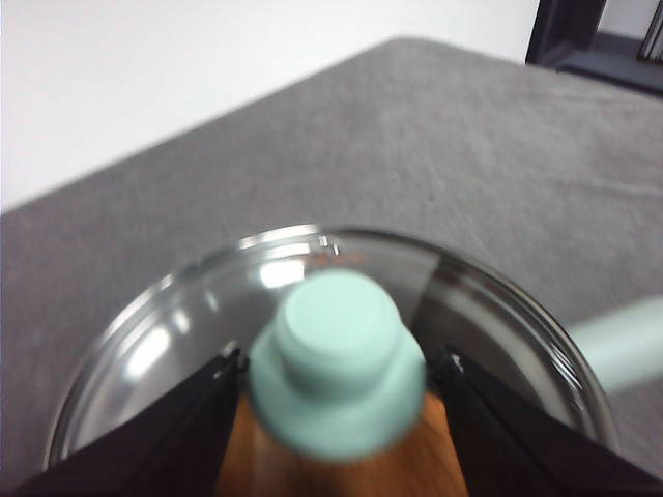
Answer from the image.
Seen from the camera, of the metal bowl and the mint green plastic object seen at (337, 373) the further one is the metal bowl.
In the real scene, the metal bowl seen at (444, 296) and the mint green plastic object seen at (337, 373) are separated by 0.10 m, point to point.
